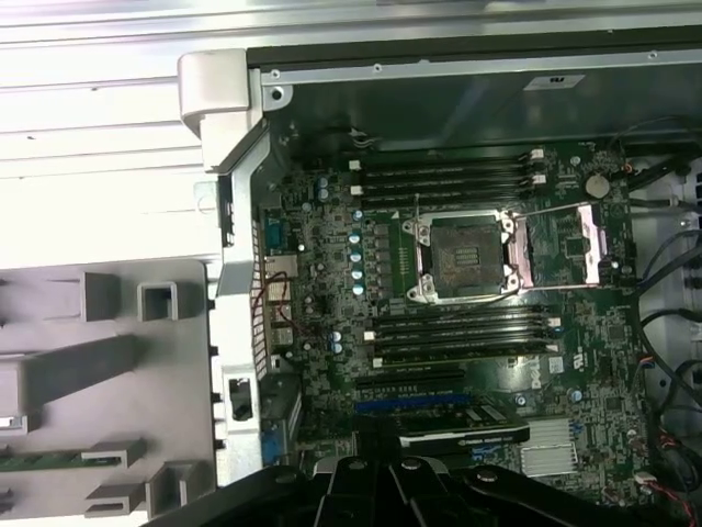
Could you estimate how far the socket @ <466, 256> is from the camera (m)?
The depth is 0.357 metres.

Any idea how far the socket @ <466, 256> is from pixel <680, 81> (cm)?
They're about 17.5 centimetres apart.

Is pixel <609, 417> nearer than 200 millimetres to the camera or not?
no

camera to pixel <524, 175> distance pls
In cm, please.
35.7 centimetres, roughly.

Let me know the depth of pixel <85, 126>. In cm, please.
I'd estimate 37.4 centimetres.

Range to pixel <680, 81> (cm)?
About 24.7 centimetres.

